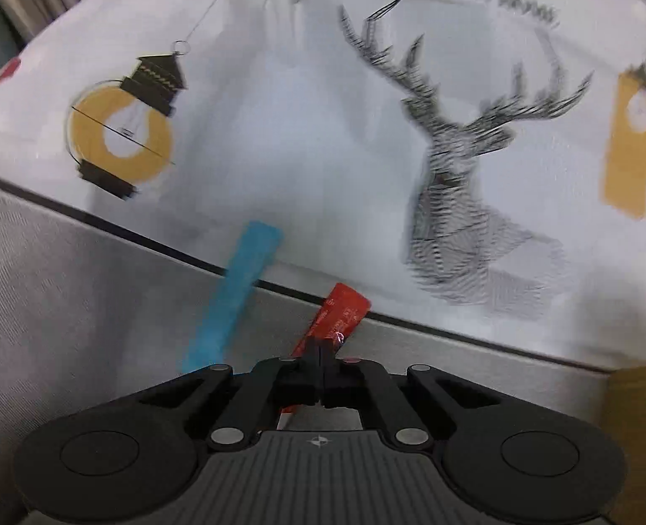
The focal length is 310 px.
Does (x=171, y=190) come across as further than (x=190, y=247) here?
No

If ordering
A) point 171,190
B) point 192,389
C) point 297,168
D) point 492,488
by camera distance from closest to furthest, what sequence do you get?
point 492,488 < point 192,389 < point 171,190 < point 297,168

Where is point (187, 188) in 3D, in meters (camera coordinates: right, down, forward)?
(-0.079, -0.044, 0.168)

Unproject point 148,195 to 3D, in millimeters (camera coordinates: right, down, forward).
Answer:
(-90, -35, 142)

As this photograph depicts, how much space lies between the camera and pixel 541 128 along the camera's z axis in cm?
16.5

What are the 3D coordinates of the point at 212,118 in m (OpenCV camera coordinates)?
(-0.067, -0.088, 0.169)

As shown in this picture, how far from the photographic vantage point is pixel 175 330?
0.180 m

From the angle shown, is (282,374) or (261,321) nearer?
(282,374)

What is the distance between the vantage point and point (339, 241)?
19.4 cm

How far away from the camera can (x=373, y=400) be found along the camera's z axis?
70 mm

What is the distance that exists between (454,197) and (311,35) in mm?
159

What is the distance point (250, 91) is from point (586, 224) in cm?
26.2

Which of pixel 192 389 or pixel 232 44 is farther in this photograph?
pixel 232 44

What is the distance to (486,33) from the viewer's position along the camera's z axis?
5.83 inches

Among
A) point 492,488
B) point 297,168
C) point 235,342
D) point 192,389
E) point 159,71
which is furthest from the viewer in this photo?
point 297,168

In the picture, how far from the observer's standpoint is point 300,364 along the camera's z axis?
0.329 ft

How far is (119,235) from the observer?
132 millimetres

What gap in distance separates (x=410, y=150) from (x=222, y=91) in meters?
0.128

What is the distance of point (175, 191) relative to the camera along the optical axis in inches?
6.28

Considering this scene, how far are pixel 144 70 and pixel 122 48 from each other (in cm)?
2.0

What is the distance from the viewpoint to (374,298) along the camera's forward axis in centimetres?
18.3

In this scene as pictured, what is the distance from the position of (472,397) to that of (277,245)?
0.150m

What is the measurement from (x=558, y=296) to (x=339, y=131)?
0.191 meters
